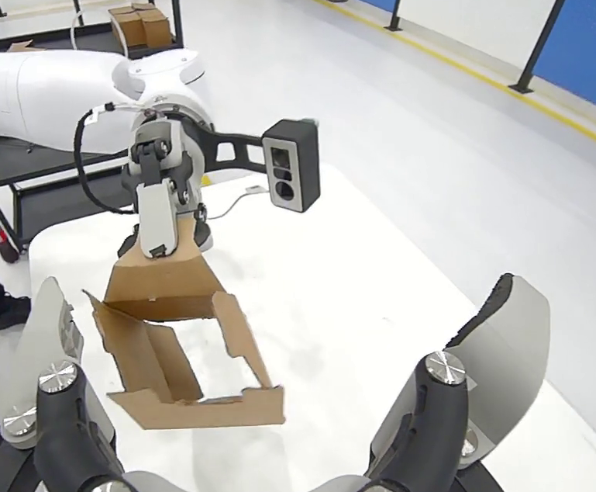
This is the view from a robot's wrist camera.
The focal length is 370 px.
Input: Camera distance of the black rack near x=27, y=161 (centimeters)? Round it. Write numbers in words.
Output: one hundred thirteen centimetres
Input: From the camera's point of view, is the spot at x=439, y=102 more than 200 centimetres away?
Output: yes
Input: Tell me the distance from the viewpoint to the spot at x=46, y=209. (Unit: centimeters) Round it. Write numbers in words.
Output: one hundred thirty-five centimetres
Input: How far from the camera would you say the spot at x=546, y=448 is (centimeters)? Round it. Write numbers in words.
Output: forty-three centimetres
Input: Is the spot at x=460, y=52 in front of the spot at x=432, y=161, as seen from the camera?
Output: no
Input: quick q: the spot at x=132, y=291 farther from cam than the spot at x=230, y=459?
Output: no
Input: If I drew a straight line from the spot at x=432, y=161 to the black rack near x=27, y=161, how long would it be (centimeters)? Round it. Write numbers in words.
Output: one hundred eighty-three centimetres
